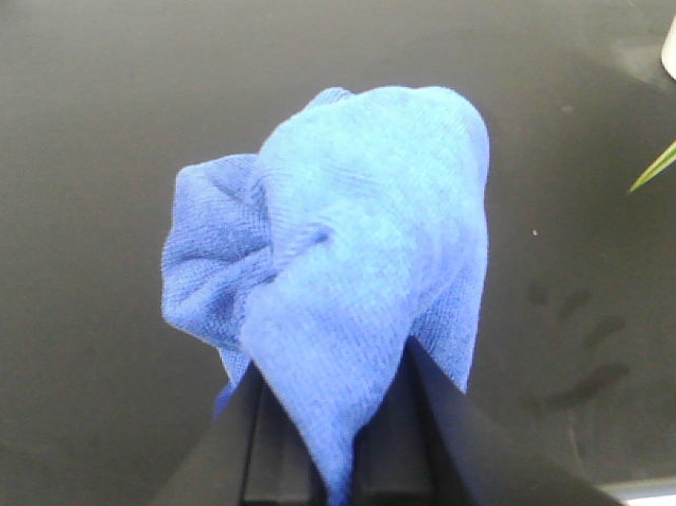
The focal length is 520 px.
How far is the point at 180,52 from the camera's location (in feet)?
1.946

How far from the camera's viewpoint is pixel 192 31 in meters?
0.620

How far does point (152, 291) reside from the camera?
0.406 meters

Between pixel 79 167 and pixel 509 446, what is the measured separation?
495mm

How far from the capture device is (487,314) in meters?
0.396

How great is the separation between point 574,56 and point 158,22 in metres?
0.492

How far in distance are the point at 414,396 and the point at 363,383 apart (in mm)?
12

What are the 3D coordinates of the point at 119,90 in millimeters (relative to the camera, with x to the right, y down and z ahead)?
(-231, -172, 551)

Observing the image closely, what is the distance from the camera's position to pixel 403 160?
11.1 cm

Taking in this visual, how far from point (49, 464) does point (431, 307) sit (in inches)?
12.37

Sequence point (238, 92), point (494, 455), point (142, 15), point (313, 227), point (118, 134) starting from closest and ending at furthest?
point (494, 455) < point (313, 227) < point (118, 134) < point (238, 92) < point (142, 15)

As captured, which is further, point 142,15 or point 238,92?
point 142,15

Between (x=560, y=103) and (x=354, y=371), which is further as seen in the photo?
(x=560, y=103)

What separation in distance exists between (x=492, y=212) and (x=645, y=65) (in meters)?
0.304

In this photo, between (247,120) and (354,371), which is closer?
(354,371)

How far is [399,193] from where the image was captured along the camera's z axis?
0.106 m

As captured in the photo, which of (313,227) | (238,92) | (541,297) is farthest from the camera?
(238,92)

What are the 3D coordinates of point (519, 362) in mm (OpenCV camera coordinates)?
(128, 77, 375)

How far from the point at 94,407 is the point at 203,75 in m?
0.366

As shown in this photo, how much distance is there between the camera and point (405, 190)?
4.22 inches

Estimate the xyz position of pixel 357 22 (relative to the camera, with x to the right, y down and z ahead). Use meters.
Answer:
(0.023, -0.283, 0.636)

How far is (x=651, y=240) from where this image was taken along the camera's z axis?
17.32 inches

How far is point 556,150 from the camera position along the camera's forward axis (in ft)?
1.648
